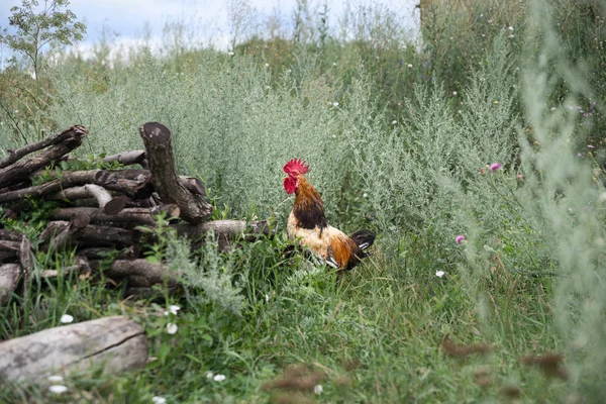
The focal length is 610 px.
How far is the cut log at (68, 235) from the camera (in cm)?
319.5
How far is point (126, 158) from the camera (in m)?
3.69
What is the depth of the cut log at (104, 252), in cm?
322.9
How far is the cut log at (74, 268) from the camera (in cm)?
309.4
